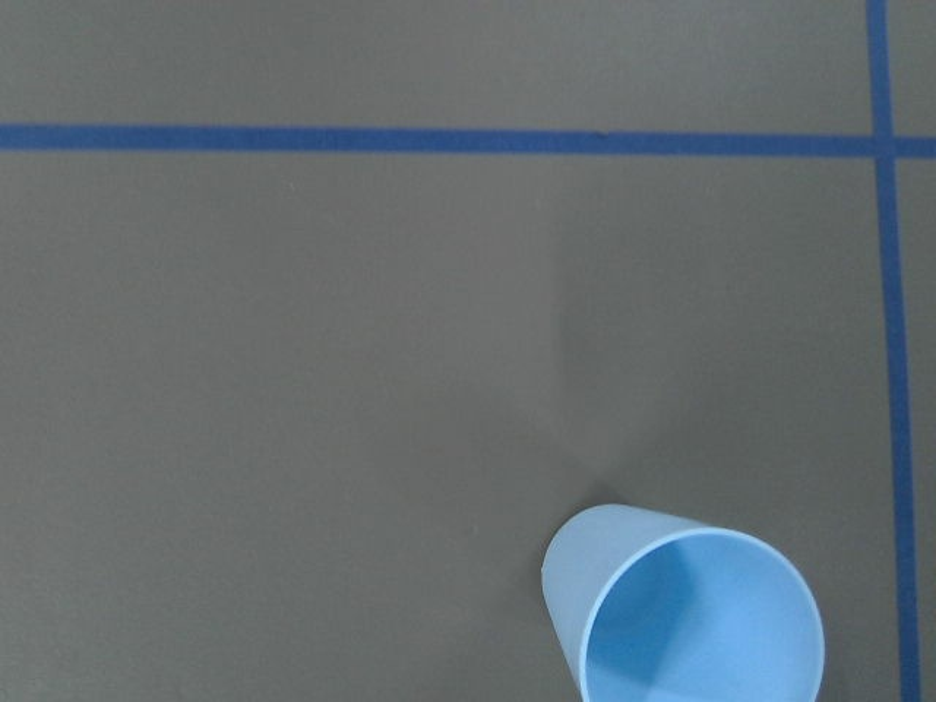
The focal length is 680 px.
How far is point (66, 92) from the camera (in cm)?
25.7
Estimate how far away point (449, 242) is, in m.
0.278
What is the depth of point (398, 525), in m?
0.273
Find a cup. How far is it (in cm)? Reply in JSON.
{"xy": [670, 607], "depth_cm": 27.5}
